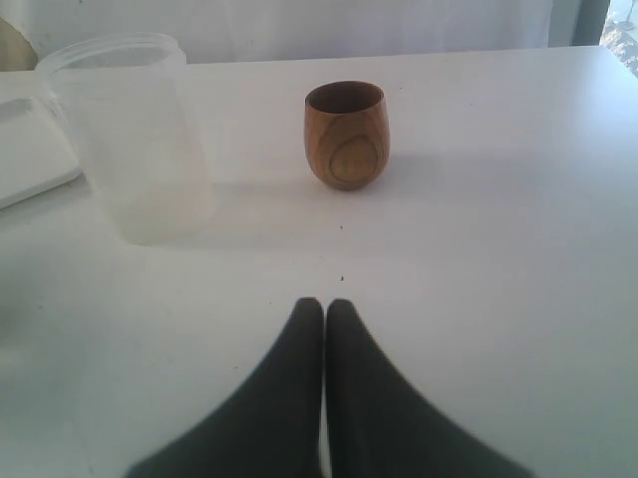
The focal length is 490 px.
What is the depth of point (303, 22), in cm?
76.3
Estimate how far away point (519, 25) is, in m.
0.749
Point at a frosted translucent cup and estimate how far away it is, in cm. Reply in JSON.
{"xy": [130, 140], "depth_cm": 35.7}
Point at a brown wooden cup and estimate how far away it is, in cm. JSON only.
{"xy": [346, 133], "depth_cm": 41.9}
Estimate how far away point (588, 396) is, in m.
0.281
